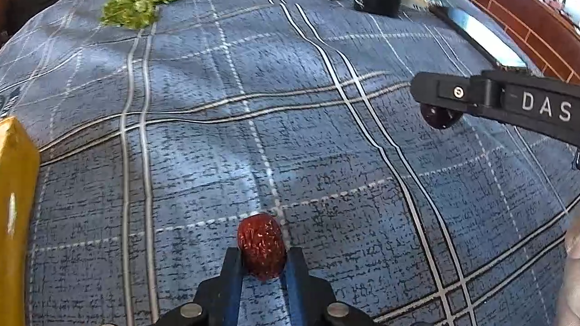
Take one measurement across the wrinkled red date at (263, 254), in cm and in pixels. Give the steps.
Real size ≈ 3.0 cm
Edge pixels: (253, 215), (270, 278)
Apparent size = sqrt((270 - 253)^2 + (278 - 215)^2) = 65 px
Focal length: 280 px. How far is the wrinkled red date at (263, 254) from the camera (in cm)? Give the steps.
Distance = focal length * real size / apparent size = 280 * 3.0 / 65 = 12.9 cm
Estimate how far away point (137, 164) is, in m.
0.16
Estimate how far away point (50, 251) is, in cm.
12.9
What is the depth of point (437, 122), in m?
0.14
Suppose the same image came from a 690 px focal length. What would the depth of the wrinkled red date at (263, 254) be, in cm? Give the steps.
Distance = focal length * real size / apparent size = 690 * 3.0 / 65 = 31.8 cm
